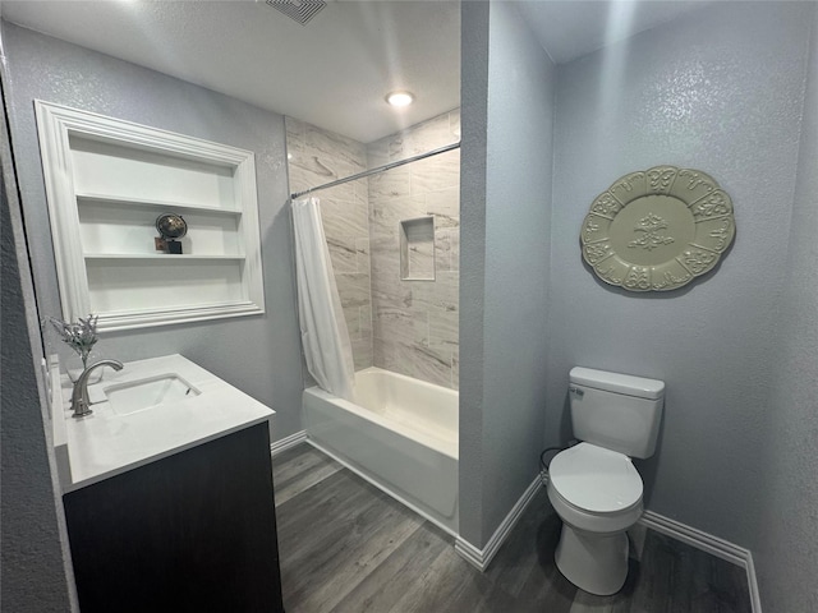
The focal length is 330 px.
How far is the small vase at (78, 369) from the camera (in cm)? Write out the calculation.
Endpoints: (66, 374), (104, 374)
Physical size ≈ 18.9 cm
Apparent size = 104 - 66 = 38 px
Depth = focal length × physical size / apparent size = 330 × 18.9 / 38 = 164.1 cm
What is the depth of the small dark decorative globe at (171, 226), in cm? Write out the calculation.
Endpoints: (155, 226), (187, 226)
Physical size ≈ 18.3 cm
Apparent size = 187 - 155 = 32 px
Depth = focal length × physical size / apparent size = 330 × 18.3 / 32 = 188.7 cm
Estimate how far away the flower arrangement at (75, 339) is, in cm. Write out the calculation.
Endpoints: (84, 317), (84, 368)
Physical size ≈ 20.5 cm
Apparent size = 368 - 317 = 51 px
Depth = focal length × physical size / apparent size = 330 × 20.5 / 51 = 132.6 cm
